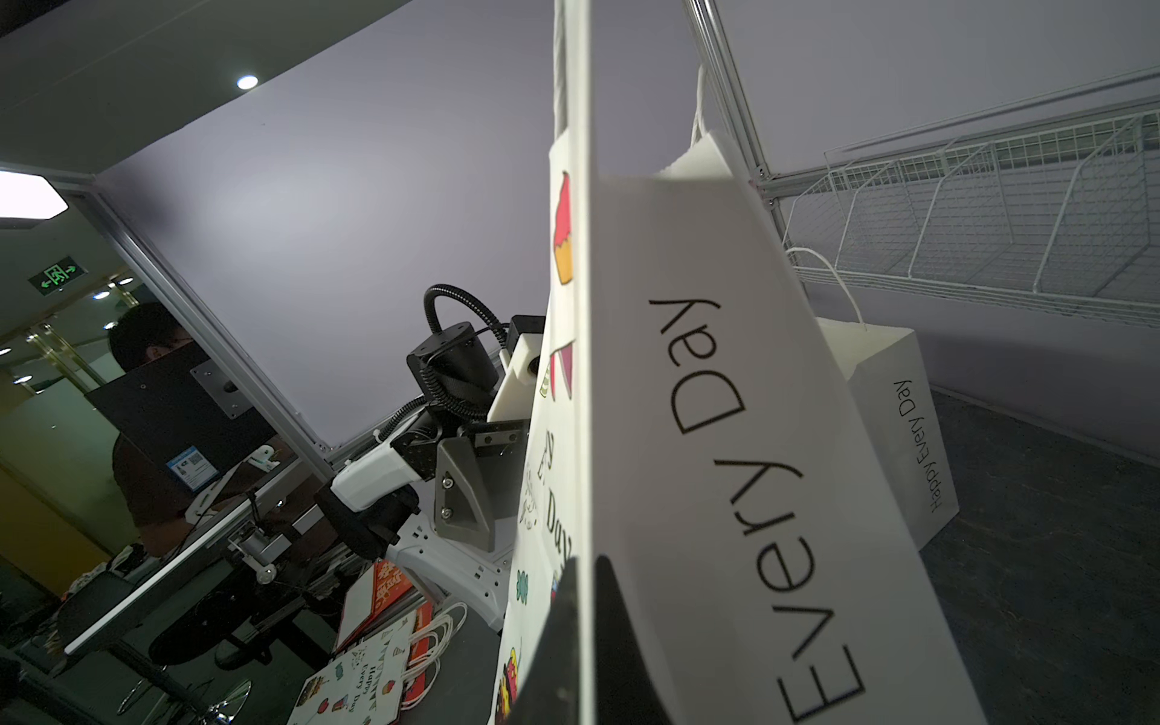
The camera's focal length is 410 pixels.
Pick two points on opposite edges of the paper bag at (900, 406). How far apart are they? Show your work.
Actual span ≈ 27.0 cm
Edges: (865, 325), (950, 519)
Span in the image = √((950 − 865)² + (519 − 325)²) = 212 px
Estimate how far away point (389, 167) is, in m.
0.702
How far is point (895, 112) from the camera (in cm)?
55.1
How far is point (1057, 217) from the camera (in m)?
0.427
